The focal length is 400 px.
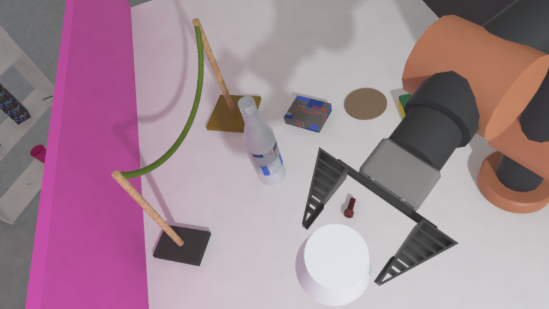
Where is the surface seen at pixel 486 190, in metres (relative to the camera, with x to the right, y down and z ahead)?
(0.389, 0.067, 0.733)

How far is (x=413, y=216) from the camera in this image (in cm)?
37.4

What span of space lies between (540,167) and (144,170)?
24.58 inches

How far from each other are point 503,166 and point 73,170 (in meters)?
0.73

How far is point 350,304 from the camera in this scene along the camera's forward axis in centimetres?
68.7

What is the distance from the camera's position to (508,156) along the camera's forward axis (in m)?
0.66

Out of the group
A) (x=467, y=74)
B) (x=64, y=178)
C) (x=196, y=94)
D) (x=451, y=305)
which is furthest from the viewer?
(x=196, y=94)

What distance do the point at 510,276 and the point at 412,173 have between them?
16.88 inches

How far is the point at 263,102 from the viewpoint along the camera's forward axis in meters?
1.01

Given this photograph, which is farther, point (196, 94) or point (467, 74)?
point (196, 94)

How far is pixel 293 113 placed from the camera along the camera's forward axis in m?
0.94

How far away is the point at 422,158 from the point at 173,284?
574 mm

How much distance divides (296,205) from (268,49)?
51.2 cm

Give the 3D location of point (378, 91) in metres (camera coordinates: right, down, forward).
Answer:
(0.249, -0.152, 0.955)

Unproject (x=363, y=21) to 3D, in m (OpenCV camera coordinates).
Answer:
(0.251, -0.376, 1.125)

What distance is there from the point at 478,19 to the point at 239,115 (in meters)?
0.81

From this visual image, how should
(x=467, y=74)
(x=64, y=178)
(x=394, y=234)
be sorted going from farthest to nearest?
(x=394, y=234) > (x=64, y=178) > (x=467, y=74)

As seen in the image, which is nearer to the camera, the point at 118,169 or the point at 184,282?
the point at 184,282

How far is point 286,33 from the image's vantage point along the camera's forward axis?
1.16m

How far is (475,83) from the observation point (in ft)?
1.25

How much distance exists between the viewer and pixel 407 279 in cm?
69.3

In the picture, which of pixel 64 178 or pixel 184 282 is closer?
pixel 64 178

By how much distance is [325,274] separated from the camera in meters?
0.33
